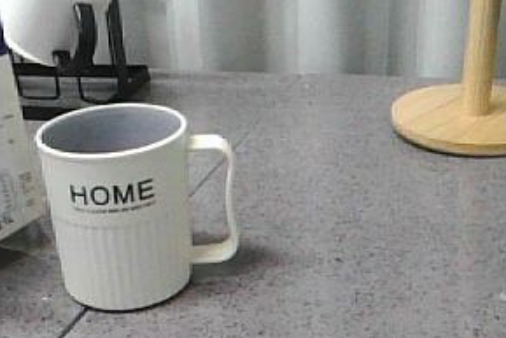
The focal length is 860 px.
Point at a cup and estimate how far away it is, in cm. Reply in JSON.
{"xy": [114, 160], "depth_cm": 43.6}
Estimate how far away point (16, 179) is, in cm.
51.2
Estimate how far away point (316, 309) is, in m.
0.468
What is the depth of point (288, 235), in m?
0.548
